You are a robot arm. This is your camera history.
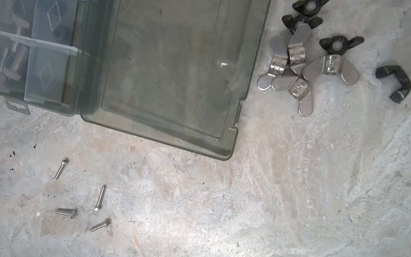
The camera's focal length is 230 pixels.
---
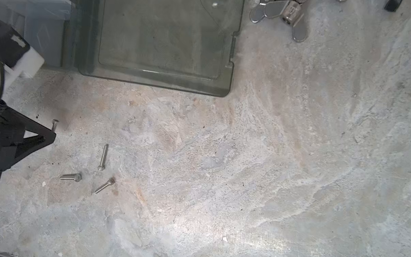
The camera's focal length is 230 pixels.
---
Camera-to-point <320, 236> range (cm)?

roughly 25.7 centimetres

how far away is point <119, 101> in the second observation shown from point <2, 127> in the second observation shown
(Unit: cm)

roughly 13.4 centimetres

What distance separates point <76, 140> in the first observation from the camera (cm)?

roughly 34.7 centimetres

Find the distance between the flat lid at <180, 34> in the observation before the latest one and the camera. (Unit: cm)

roughly 30.4 centimetres

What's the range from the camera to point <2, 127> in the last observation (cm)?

roughly 24.1 centimetres

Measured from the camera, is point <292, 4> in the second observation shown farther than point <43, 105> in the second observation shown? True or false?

false

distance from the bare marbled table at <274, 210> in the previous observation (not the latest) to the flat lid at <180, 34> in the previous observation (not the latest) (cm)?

roughly 24.0 centimetres

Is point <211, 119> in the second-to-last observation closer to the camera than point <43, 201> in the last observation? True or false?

true

